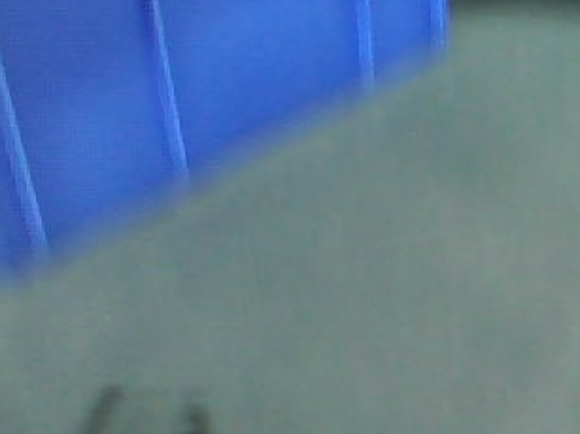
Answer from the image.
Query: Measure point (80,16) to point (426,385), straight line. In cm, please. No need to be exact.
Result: 27 cm
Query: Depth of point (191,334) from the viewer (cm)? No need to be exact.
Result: 46 cm
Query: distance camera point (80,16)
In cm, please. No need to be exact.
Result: 51 cm
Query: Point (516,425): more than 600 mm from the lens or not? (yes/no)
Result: no
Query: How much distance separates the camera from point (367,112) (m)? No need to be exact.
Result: 0.70 m
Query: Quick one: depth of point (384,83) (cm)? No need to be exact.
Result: 73 cm
